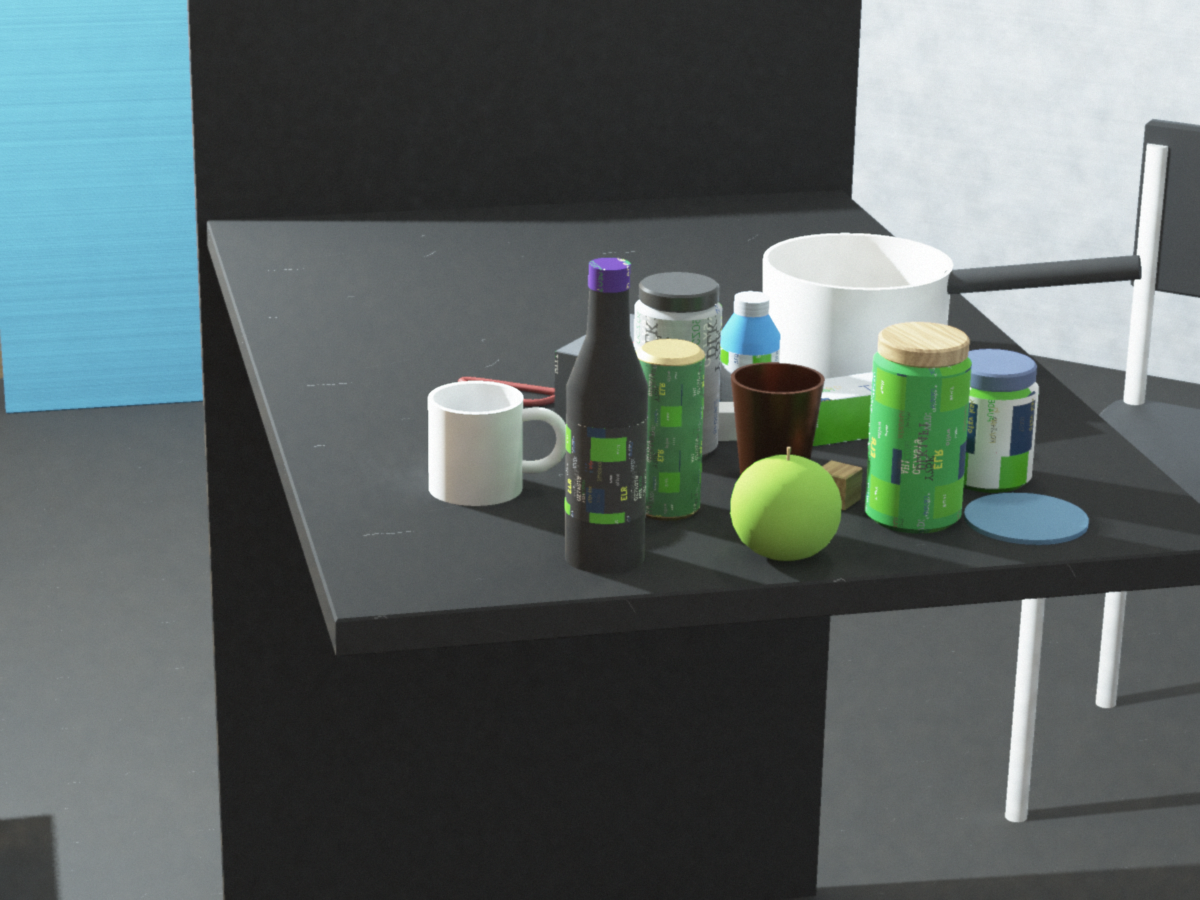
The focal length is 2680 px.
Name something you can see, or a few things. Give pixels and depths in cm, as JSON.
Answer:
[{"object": "bottle", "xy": [606, 433], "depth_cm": 194.7}, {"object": "cup", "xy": [775, 410], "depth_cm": 210.5}]

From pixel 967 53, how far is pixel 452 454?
3.216 m

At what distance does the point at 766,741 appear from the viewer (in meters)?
3.218

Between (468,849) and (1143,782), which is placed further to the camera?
(1143,782)

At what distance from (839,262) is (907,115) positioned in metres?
2.780

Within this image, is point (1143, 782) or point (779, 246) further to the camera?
point (1143, 782)

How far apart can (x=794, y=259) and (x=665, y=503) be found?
475 mm

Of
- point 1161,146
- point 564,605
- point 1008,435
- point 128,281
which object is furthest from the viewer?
point 128,281

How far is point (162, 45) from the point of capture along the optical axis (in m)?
4.670

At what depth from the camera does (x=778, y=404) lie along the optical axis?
210.2cm

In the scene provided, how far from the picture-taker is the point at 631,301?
2598 mm

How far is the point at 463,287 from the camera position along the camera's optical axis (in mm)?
2631

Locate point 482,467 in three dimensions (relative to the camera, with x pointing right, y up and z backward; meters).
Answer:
(-0.092, -0.014, -2.096)

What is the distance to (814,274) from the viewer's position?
2.495 metres

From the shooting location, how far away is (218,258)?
2714mm

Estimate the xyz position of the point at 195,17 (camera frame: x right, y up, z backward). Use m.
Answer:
(-0.416, 0.445, -2.755)

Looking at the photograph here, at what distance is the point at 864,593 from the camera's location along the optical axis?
6.539 ft

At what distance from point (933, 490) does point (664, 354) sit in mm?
231
